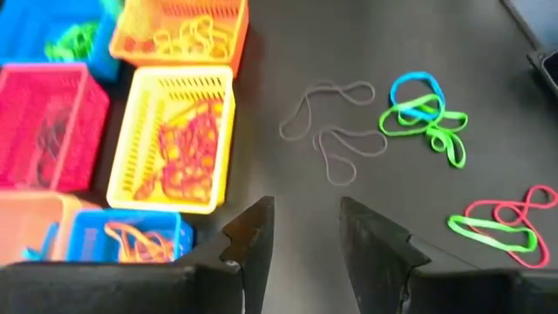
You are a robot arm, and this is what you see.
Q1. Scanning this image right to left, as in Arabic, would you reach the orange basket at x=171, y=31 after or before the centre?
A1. after

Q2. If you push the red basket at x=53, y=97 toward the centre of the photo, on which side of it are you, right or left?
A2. left

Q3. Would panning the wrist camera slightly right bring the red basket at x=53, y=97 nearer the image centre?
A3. no

